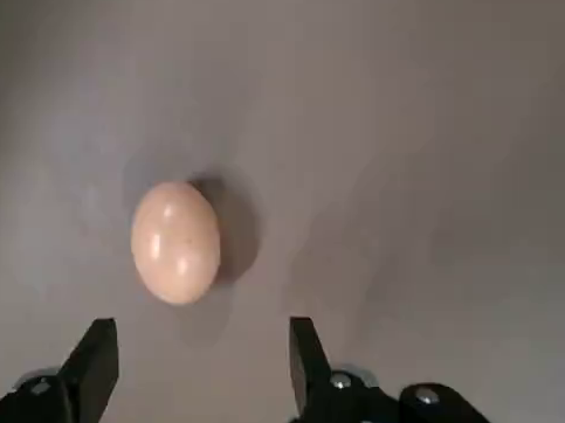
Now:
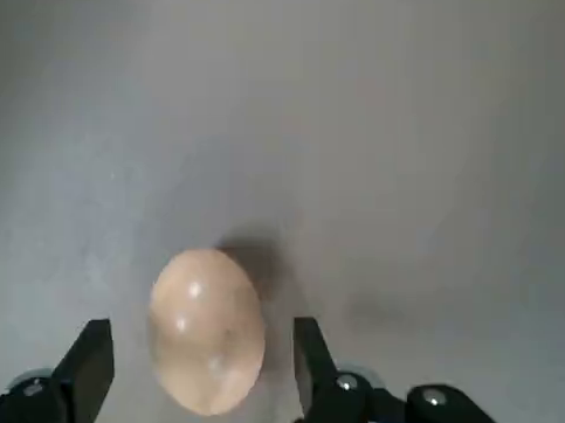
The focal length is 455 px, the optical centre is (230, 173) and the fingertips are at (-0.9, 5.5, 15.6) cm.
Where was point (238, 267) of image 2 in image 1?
[203, 198]
